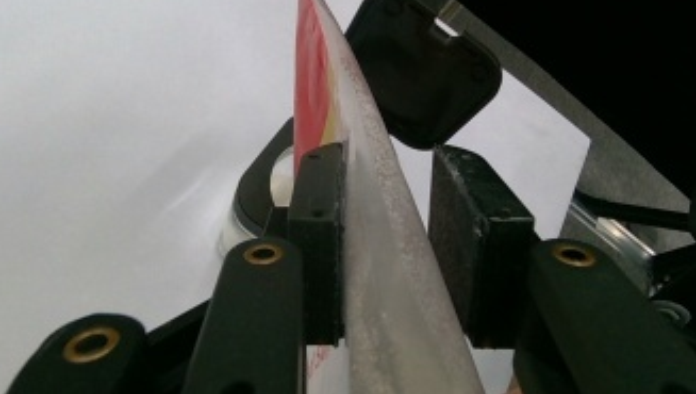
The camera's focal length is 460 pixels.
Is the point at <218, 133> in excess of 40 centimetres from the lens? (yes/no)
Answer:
No
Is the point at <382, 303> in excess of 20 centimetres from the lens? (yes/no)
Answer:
No
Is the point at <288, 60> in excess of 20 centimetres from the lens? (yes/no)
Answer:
Yes
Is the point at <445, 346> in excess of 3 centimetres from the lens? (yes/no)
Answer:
Yes
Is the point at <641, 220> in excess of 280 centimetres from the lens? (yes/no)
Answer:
No
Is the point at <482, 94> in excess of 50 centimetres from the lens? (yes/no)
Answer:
No
